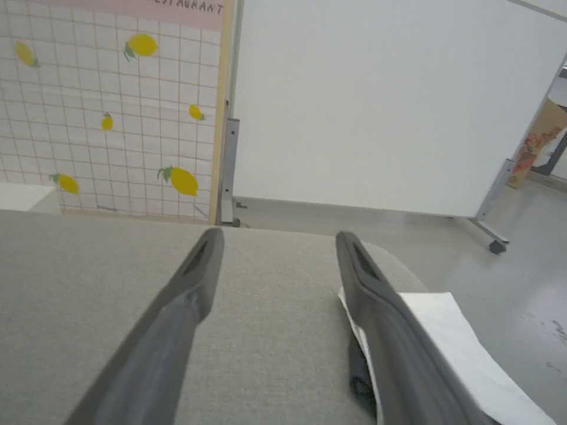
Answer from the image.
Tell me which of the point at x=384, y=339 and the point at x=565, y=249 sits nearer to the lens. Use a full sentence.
In this photo, of the point at x=384, y=339 and the point at x=565, y=249, the one closer to the camera is the point at x=384, y=339.
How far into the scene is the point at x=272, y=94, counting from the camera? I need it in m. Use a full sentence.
The camera depth at the point at x=272, y=94 is 0.958 m.
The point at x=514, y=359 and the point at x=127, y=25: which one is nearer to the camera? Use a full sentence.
The point at x=514, y=359 and the point at x=127, y=25 differ in depth, and the closer of them is the point at x=127, y=25.
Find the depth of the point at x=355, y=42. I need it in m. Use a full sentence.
The estimated depth of the point at x=355, y=42 from the camera is 0.916 m.
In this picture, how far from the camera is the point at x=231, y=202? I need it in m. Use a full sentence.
From the lens, the point at x=231, y=202 is about 1.075 m away.
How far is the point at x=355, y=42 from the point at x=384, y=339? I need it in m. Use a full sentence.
A straight line from the point at x=355, y=42 to the point at x=384, y=339 would be 1.040 m long.
